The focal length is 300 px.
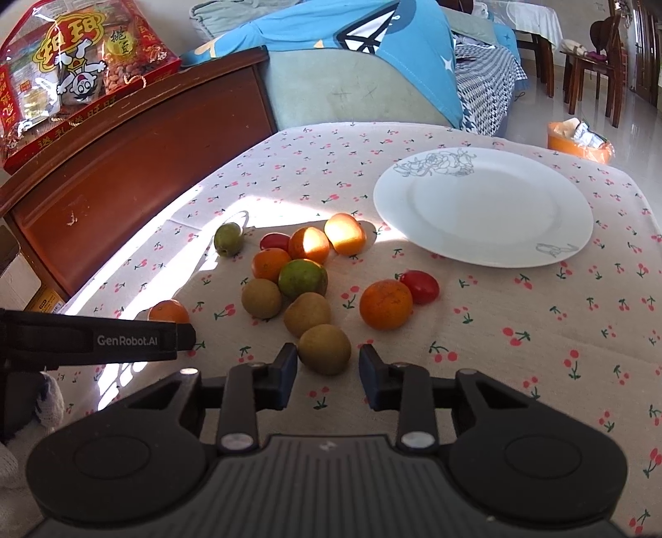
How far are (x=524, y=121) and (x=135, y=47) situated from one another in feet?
5.704

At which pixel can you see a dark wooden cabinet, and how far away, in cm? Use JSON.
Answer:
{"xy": [137, 166], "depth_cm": 33.4}

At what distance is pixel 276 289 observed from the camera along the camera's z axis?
20.7 centimetres

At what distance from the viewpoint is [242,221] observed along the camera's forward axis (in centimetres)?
31.1

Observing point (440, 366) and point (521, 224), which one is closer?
point (440, 366)

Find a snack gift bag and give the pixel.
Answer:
[75, 70]

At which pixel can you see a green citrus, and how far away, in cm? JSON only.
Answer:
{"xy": [303, 278], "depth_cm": 19.9}

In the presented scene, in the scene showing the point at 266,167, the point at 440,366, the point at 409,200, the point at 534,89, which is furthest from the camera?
the point at 534,89

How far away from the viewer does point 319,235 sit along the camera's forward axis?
8.99 inches

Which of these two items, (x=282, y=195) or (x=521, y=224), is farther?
(x=282, y=195)

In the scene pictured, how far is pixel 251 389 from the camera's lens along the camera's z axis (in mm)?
78

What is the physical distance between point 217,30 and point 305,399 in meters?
0.801

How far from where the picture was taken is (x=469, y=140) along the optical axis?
0.350m

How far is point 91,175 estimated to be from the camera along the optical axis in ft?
0.929

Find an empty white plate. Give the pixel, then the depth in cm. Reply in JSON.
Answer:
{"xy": [484, 205], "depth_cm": 24.4}

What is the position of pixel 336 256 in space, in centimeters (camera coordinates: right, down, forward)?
(0.8, -1.8, 24.2)

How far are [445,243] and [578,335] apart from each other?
11.5 cm

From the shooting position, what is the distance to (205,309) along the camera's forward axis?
0.231 m

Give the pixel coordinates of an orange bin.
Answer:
[579,141]

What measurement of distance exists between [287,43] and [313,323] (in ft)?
1.528

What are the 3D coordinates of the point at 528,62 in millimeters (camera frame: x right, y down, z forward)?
(2267, -2435, 2231)

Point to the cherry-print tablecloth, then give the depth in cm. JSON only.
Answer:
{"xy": [538, 331], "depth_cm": 15.4}

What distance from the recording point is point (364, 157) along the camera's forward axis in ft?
1.217
